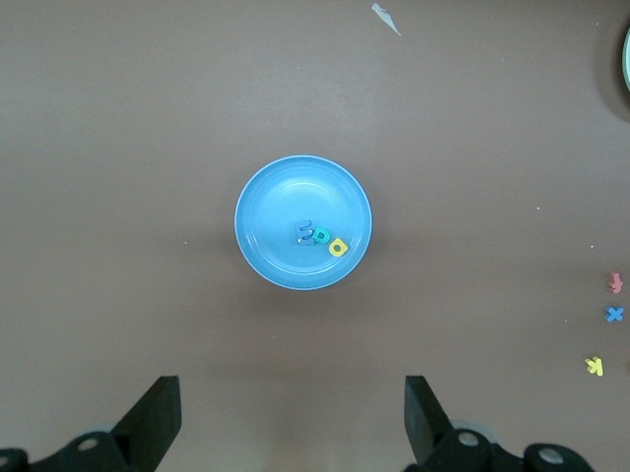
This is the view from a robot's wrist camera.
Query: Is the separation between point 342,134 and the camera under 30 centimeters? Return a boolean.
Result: False
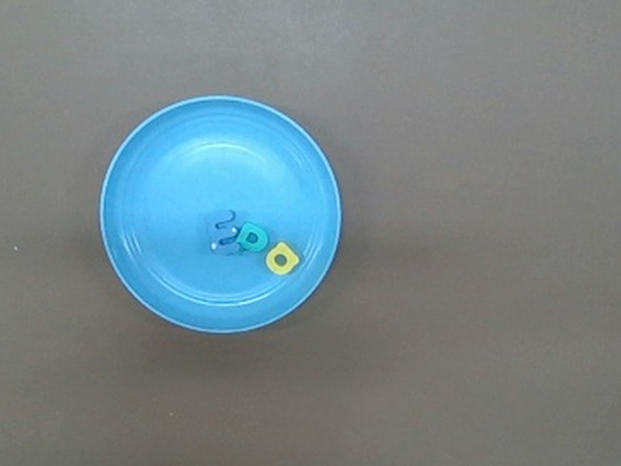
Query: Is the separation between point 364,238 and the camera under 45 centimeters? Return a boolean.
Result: False
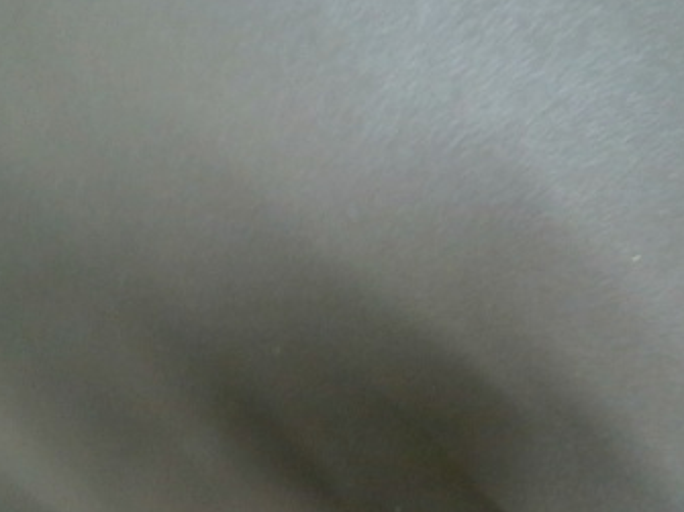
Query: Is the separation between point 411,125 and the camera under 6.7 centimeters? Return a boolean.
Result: False
